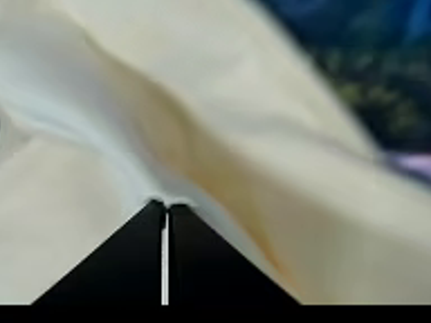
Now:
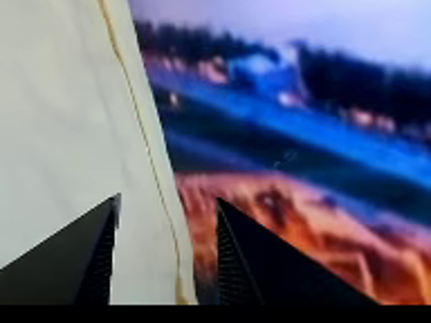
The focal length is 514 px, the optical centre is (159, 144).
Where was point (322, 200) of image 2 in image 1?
out of view
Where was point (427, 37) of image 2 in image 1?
out of view
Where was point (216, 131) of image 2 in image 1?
out of view
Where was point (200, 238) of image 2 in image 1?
out of view
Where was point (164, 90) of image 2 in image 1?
out of view
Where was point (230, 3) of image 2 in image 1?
out of view
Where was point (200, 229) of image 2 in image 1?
out of view
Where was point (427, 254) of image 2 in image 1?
out of view
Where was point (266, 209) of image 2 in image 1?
out of view
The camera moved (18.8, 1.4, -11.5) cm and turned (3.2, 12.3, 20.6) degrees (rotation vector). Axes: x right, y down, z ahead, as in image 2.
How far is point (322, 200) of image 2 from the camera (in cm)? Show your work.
In image 1: out of view, so can't triangulate
Depth by eye ≈ 23.5 cm
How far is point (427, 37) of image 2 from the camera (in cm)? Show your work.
In image 1: out of view, so can't triangulate
Depth by eye ≈ 18.9 cm
